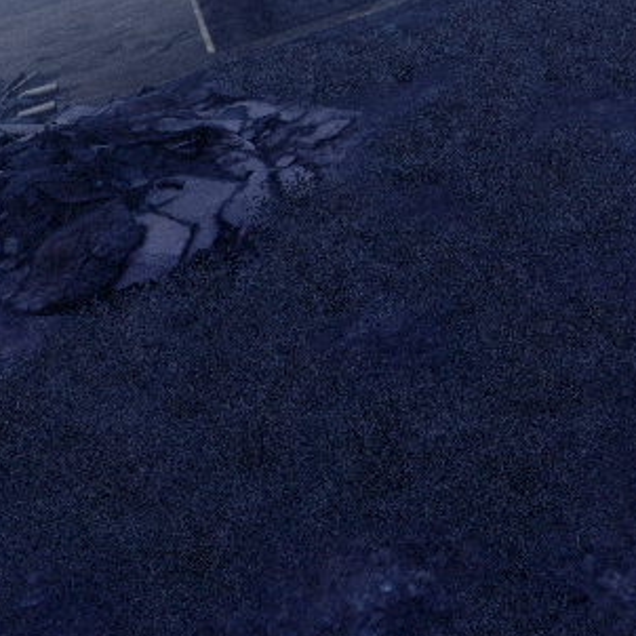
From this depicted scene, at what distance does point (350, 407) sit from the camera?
13.3ft

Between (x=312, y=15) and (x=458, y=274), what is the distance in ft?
36.7

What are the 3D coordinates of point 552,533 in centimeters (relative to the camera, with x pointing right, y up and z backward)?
(124, -110, -359)

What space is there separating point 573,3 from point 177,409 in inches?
349

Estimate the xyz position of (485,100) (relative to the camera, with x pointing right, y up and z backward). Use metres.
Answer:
(2.00, 2.59, -7.53)

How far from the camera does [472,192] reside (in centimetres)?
615

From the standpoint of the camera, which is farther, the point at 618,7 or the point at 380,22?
the point at 380,22

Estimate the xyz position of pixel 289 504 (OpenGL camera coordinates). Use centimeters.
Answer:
(-13, -101, -405)

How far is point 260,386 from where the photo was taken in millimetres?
4947

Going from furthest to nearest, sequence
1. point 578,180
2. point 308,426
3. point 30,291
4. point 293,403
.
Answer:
point 30,291, point 578,180, point 293,403, point 308,426

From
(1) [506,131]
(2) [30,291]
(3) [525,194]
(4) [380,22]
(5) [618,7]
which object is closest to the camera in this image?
(3) [525,194]

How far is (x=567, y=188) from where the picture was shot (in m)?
5.57

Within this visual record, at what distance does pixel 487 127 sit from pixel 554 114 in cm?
120

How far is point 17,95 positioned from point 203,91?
6.48m

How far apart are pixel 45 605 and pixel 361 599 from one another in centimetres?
195

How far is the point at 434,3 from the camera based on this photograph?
12742 mm

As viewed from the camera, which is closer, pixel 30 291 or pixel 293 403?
pixel 293 403

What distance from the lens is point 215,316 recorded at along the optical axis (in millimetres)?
5719

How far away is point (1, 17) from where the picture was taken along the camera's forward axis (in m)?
27.5

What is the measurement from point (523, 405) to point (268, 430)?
161 cm

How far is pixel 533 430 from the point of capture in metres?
3.98

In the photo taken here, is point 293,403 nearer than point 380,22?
Yes

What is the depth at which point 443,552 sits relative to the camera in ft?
12.8
